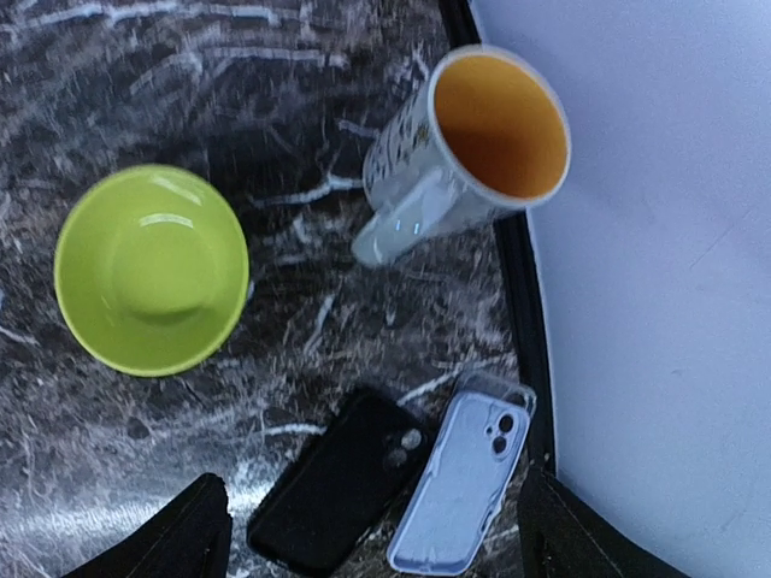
Pushing the green bowl at <151, 265> from its right side in the image, would it travel toward the middle or the edge of the photo?
[A] the middle
[B] the edge
B
Which direction, left or right as seen by the camera, moves the marble horizontally farther from the mug?
[A] left
[B] right
A
If a banner gradually covered the image from the top down, which of the mug or the phone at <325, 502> would be hidden first?
[A] the mug
[B] the phone
A
If the photo is revealed on screen with an upward wipe, which of the mug or the phone shows up first?
[A] the mug
[B] the phone
B
Is the marble less or more of a hazard to an arm working on the right side of the view than to one on the left?
[A] more
[B] less
B
Using only one horizontal arrow key, which one, left or right, walks a crosshair from the phone onto the mug?
[A] left
[B] right
B
